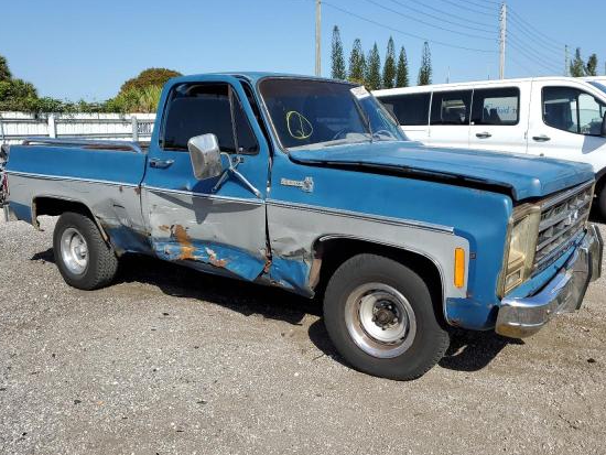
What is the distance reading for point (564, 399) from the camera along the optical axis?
3.44 meters

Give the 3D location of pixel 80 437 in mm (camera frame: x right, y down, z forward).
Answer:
(-1220, 1156, 3126)

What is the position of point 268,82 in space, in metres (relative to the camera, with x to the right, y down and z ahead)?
(-0.26, -1.10, 4.28)

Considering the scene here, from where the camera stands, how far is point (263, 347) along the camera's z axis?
424 cm

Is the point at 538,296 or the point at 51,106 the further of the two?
the point at 51,106

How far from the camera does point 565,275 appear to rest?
357 centimetres

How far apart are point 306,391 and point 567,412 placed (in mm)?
1556

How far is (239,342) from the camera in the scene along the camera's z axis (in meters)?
4.34

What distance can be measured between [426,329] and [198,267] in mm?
1968

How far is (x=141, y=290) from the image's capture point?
5.65 metres

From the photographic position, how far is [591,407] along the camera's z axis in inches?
132

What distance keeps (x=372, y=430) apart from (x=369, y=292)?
0.86 m

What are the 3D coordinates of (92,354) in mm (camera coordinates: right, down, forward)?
(-1556, 934, 4191)

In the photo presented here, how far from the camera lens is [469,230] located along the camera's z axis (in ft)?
9.94

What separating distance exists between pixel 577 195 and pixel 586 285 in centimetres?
64

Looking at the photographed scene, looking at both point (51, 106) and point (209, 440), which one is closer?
point (209, 440)

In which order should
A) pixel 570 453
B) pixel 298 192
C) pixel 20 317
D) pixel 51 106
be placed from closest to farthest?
pixel 570 453, pixel 298 192, pixel 20 317, pixel 51 106

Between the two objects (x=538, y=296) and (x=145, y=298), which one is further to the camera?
(x=145, y=298)

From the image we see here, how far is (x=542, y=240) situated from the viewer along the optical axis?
343cm

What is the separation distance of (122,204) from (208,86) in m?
1.32

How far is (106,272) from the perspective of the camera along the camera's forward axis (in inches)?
216

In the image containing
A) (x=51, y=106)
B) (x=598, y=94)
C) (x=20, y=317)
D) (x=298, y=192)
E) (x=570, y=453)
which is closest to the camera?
(x=570, y=453)

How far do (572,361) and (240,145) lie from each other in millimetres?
2807
